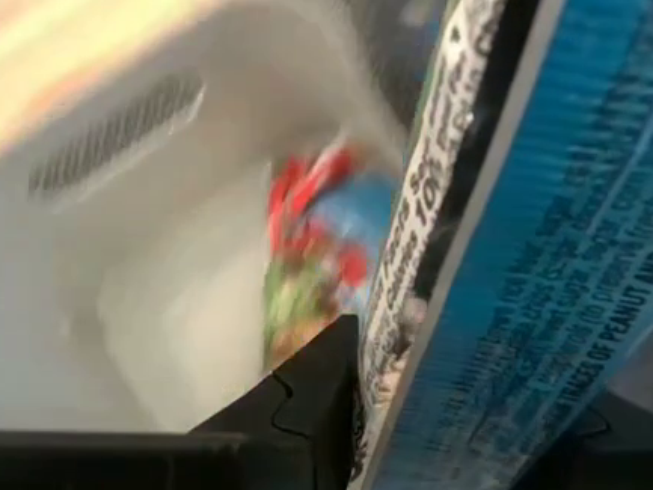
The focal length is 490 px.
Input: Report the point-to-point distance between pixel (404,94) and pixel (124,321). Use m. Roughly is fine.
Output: 0.14 m
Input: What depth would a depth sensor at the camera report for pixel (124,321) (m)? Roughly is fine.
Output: 0.20 m
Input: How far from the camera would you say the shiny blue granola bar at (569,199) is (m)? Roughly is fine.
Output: 0.04 m
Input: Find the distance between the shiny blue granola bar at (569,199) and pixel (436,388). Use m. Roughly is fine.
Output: 0.03 m
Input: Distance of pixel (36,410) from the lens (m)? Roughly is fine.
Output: 0.17 m
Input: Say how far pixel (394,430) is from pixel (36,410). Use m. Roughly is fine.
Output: 0.15 m
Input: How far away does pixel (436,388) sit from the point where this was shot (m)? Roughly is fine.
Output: 0.06 m
